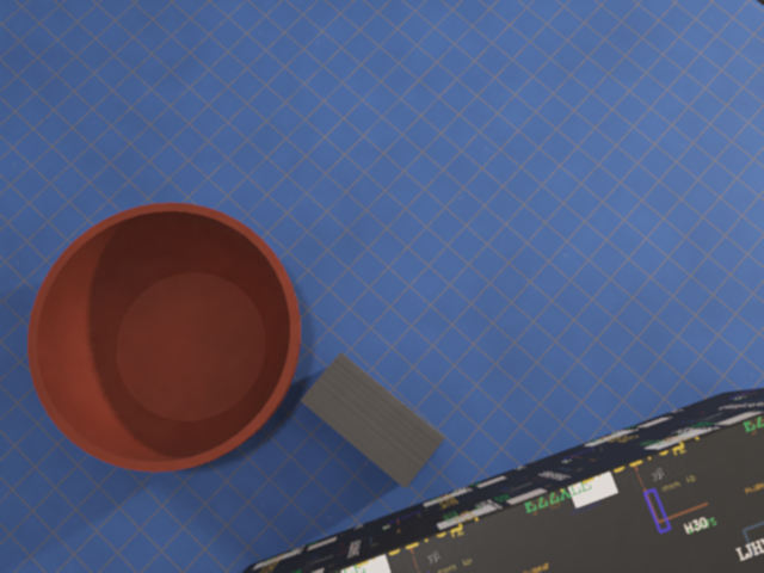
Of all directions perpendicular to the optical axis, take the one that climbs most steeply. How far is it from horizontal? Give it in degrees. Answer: 11
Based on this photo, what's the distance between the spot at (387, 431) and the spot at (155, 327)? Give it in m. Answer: 0.129
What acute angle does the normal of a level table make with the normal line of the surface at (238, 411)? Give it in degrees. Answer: 52
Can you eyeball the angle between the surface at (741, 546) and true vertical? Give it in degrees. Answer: 90
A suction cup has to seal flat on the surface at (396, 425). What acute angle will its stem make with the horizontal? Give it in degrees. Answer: 90
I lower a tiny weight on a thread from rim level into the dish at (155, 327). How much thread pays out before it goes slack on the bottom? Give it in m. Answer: 0.047
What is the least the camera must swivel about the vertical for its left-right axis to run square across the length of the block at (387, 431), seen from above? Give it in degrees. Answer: 52
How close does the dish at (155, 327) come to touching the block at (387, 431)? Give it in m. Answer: 0.007
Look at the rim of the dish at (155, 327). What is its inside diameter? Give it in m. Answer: 0.109
